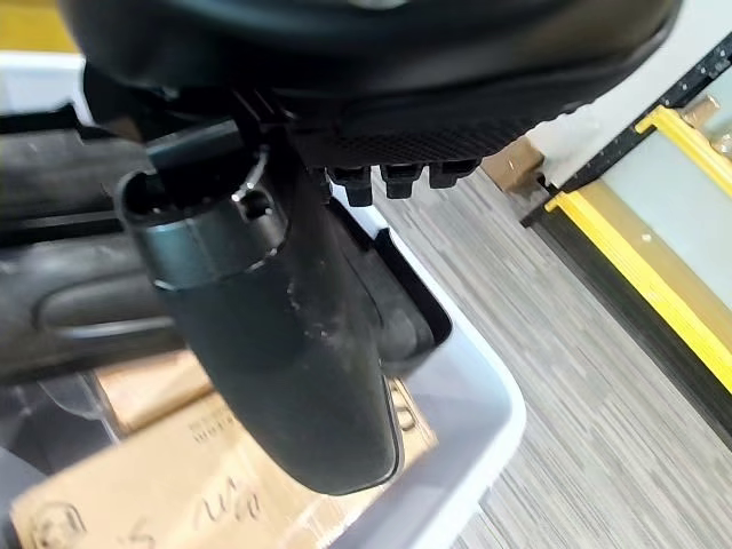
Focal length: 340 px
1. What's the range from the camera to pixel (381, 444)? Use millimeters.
86
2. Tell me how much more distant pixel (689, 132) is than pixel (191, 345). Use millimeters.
1022
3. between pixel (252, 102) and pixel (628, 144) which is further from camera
pixel (628, 144)
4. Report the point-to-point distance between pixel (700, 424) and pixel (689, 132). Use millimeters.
991
